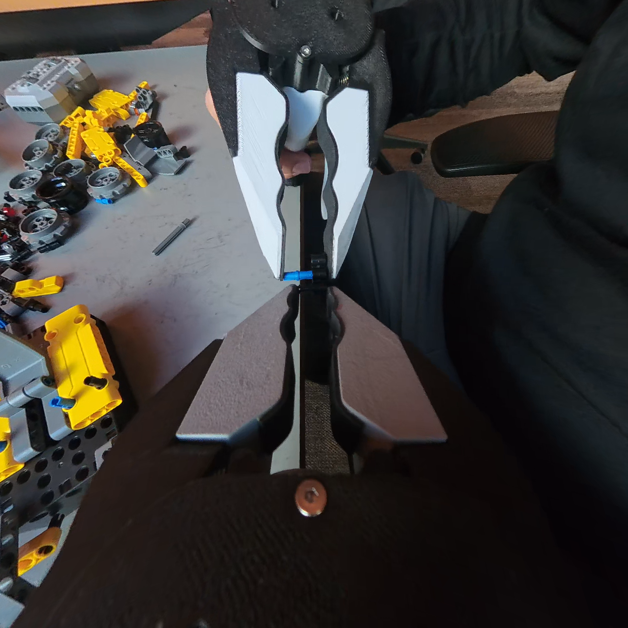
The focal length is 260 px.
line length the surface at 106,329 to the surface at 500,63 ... 401 mm
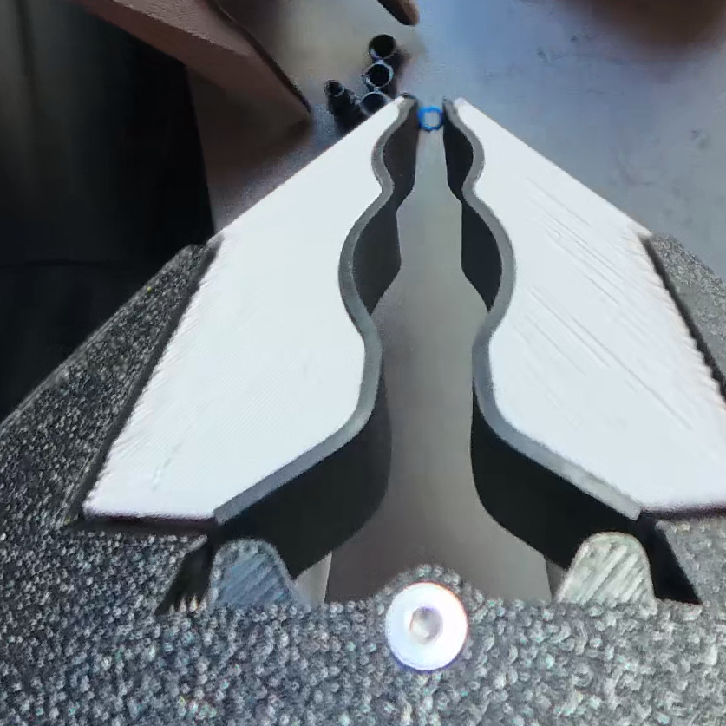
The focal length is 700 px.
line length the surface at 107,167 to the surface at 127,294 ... 51 mm
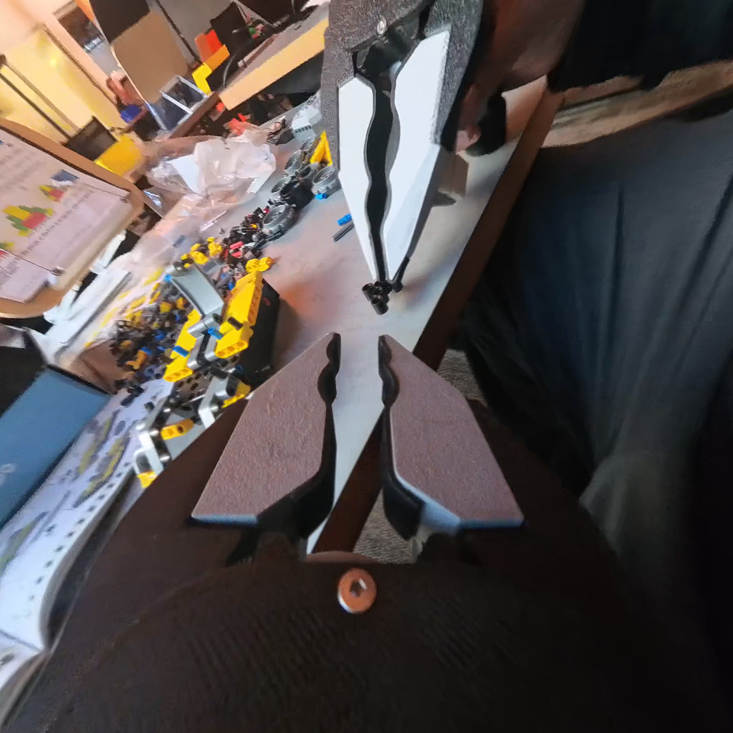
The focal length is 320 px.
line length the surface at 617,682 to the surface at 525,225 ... 282 mm
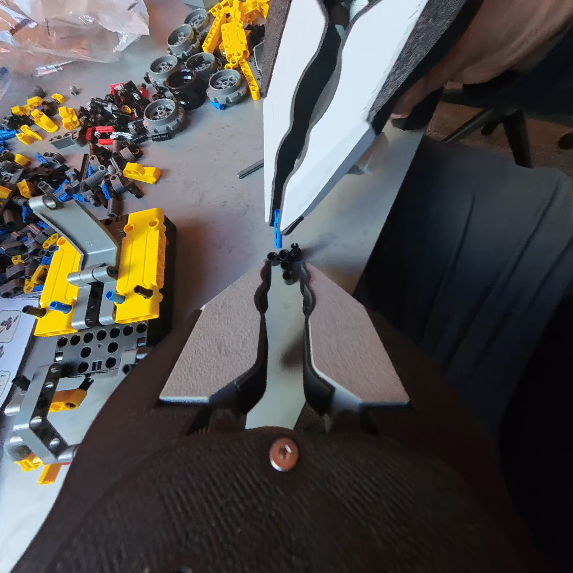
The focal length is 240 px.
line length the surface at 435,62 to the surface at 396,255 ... 175 mm
